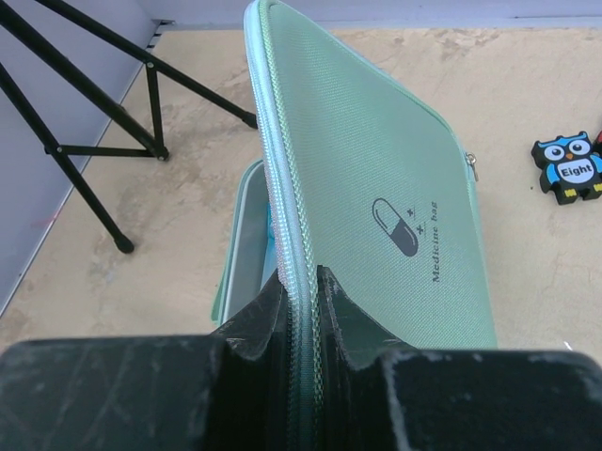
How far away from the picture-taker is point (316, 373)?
0.101m

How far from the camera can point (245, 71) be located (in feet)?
1.871

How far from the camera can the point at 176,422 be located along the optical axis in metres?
0.030

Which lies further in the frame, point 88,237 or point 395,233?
point 88,237

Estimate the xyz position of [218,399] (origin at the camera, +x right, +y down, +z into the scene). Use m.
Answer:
(-0.009, 0.017, 0.037)

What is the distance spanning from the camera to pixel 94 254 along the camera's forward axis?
51.7 centimetres

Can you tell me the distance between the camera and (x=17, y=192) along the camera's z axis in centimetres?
56.5

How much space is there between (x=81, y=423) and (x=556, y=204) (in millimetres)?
432

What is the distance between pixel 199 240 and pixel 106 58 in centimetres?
43.1

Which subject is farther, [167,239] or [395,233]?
[167,239]

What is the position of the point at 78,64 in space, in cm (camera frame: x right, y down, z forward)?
(-38.6, -28.0, 61.3)

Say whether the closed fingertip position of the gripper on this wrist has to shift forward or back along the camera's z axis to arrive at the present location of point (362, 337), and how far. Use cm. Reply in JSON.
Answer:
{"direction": "back", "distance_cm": 7.1}

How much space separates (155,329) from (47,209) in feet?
1.077

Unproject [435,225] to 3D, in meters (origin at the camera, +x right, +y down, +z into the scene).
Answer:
(0.076, -0.003, 0.221)

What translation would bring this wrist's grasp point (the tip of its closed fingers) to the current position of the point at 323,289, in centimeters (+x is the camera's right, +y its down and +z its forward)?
(0.6, 0.0, -3.4)

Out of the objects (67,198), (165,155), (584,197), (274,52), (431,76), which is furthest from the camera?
(67,198)

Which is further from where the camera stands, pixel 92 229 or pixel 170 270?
pixel 92 229

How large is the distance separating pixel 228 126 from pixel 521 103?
1.244 ft

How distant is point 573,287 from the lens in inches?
13.20

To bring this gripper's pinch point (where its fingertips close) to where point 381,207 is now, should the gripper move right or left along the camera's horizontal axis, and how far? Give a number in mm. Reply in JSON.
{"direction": "right", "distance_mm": 38}

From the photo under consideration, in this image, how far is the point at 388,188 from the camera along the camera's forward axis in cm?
19.6

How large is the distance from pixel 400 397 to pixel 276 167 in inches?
4.15

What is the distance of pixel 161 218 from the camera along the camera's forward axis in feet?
1.661

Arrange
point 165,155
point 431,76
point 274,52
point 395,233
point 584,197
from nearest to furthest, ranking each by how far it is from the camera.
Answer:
1. point 274,52
2. point 395,233
3. point 584,197
4. point 431,76
5. point 165,155

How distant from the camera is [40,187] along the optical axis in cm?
59.3

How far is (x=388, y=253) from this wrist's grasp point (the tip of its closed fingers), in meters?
0.051

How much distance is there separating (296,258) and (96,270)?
48.4 centimetres
